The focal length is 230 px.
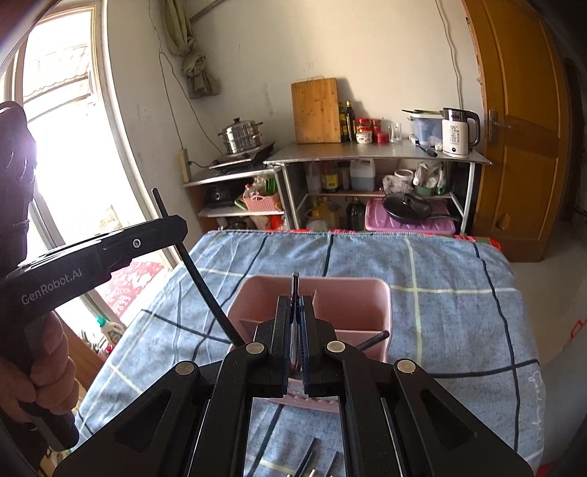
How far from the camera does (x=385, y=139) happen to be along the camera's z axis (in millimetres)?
1177

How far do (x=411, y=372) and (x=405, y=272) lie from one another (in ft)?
1.161

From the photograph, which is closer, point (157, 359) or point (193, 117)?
point (157, 359)

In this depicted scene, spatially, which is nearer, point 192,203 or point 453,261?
point 453,261

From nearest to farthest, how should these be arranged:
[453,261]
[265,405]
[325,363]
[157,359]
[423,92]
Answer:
[325,363], [265,405], [157,359], [453,261], [423,92]

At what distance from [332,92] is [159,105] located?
43.69 inches

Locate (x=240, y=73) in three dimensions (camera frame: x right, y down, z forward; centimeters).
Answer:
(-37.3, -125.3, 125.3)

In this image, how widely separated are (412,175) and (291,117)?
90.3 centimetres

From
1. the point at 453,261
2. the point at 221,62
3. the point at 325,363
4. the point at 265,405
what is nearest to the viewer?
the point at 325,363

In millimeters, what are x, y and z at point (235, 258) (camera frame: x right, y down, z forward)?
(-131, 29, 514)

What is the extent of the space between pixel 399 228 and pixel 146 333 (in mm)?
1199

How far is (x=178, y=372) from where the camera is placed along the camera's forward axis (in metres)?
0.062

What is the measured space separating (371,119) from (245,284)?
1.391 m

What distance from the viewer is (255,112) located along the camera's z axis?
4.670 feet

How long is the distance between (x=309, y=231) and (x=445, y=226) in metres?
0.949

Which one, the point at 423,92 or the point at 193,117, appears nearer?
the point at 423,92

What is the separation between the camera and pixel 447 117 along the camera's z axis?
745 millimetres

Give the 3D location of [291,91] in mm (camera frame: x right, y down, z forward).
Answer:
(-1, -1024, 1245)

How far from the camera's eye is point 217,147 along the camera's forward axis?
1.631 meters

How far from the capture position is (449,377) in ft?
0.666

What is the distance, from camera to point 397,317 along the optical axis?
0.306 metres

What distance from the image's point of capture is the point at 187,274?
0.503 meters

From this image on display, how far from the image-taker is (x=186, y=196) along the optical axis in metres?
1.433
